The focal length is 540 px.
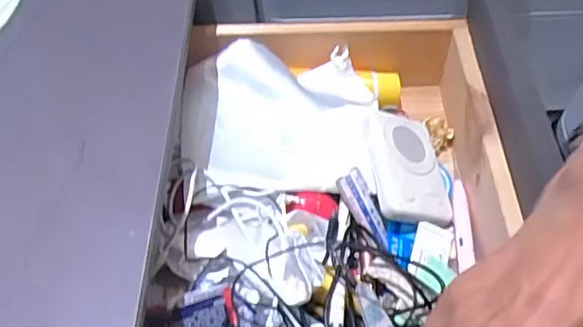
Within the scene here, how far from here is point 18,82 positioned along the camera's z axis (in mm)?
400

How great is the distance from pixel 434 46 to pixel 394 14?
0.746ft

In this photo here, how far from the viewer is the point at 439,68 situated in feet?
1.687

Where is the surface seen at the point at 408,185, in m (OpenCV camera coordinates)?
(0.091, 0.017, 0.423)

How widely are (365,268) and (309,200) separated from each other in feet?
0.213

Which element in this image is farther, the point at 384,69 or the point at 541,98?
the point at 541,98

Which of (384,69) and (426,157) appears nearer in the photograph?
(426,157)

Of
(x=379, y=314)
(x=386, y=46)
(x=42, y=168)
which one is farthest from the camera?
(x=386, y=46)

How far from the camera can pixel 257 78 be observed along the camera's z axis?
462mm

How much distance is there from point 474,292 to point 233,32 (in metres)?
0.334

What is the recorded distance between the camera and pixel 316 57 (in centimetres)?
50.5

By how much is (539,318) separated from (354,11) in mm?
554

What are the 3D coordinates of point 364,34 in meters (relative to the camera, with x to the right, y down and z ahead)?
(0.065, -0.114, 0.481)

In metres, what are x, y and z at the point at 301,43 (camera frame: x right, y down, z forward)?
(0.009, -0.109, 0.492)

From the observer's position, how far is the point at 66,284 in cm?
35.9

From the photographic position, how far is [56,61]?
416 millimetres

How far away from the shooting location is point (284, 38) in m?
0.488

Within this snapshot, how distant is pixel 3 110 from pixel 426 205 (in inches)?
12.63

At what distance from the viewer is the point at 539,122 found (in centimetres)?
81.7

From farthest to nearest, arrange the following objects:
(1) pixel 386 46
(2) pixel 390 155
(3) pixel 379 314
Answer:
(1) pixel 386 46, (2) pixel 390 155, (3) pixel 379 314

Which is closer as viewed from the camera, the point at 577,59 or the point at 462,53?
the point at 462,53

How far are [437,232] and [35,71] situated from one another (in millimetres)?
330

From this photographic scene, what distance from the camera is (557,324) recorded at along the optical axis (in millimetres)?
204
